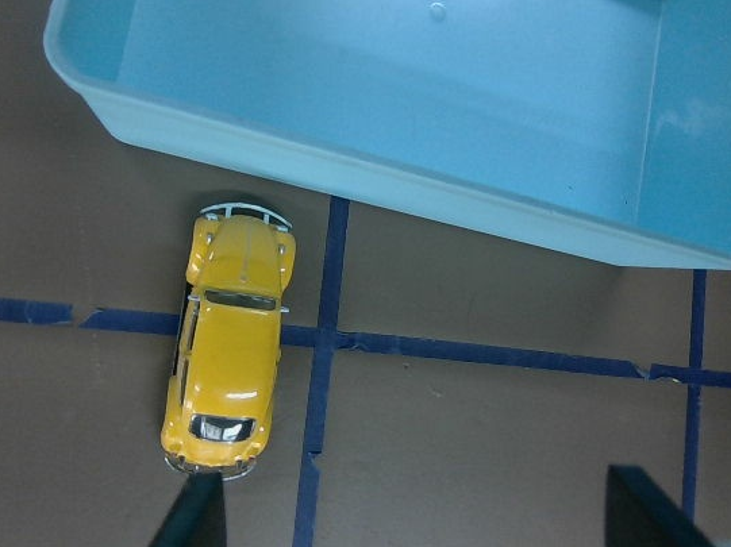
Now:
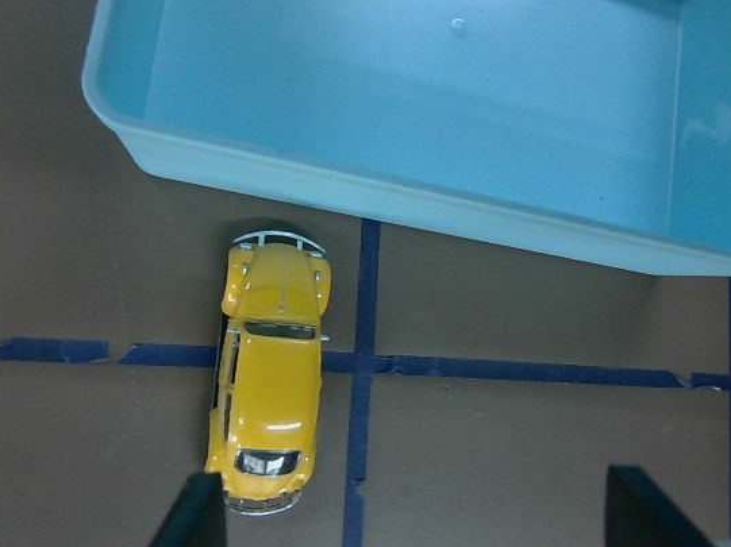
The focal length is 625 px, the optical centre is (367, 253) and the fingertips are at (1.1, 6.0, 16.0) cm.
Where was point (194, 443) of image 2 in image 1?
[152, 409]
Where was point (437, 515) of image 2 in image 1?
[391, 490]
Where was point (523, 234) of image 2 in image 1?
[492, 219]
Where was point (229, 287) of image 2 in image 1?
[193, 256]
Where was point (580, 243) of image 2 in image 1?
[548, 231]
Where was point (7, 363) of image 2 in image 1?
out of view
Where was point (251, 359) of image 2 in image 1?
[210, 327]
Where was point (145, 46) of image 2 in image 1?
[119, 12]
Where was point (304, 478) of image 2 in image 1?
[259, 447]
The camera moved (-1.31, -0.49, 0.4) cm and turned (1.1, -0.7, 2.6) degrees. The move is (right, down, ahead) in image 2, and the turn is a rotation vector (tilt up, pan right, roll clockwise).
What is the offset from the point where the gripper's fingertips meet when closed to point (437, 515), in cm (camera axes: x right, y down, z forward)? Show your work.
Match in image 1: (391, 490)
Lens distortion: small
Corrected for the turn = (391, 490) rotated by (-1.1, 0.7, -2.6) degrees = (410, 502)
Shift in x = 410 − 437 = -27 px
Pixels from centre = 410 − 367 = 43 px
Depth = (focal length × move right − pixels from centre × move ahead) ÷ shift = (625 × (-1.31) − 43 × 0.4) ÷ (-27) = (-818.75 − 17.2) ÷ (-27) = -835.95 ÷ (-27) = 31.0 cm
Right of the camera = (x − centre x) × depth ÷ focal length = (437 − 367) × 31.0 ÷ 625 = 3.5 cm
Down from the camera = (y − centre y) × depth ÷ focal length = (515 − 253) × 31.0 ÷ 625 = 13.0 cm
Offset = (right, down, depth) − fingertips = (3.5, 13.0, 31.0) − (1.1, 6.0, 16.0) = (2.4, 7.0, 15.0) cm
Between the fingers? no
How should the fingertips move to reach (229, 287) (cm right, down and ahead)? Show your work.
Match in image 1: (193, 256)
Lens distortion: small
Corrected for the turn = (193, 256) rotated by (-1.1, 0.7, -2.6) degrees = (202, 276)
Shift in x = 202 − 229 = -27 px
Pixels from centre = 202 − 367 = -165 px
Depth = (focal length × move right − pixels from centre × move ahead) ÷ shift = (625 × (-1.31) − (-165) × 0.4) ÷ (-27) = (-818.75 − (-66)) ÷ (-27) = -752.75 ÷ (-27) = 27.9 cm
Right of the camera = (x − centre x) × depth ÷ focal length = (229 − 367) × 27.9 ÷ 625 = -6.2 cm
Down from the camera = (y − centre y) × depth ÷ focal length = (287 − 253) × 27.9 ÷ 625 = 1.5 cm
Offset = (right, down, depth) − fingertips = (-6.2, 1.5, 27.9) − (1.1, 6.0, 16.0) = (-7.3, -4.5, 11.9) cm
Between the fingers? no
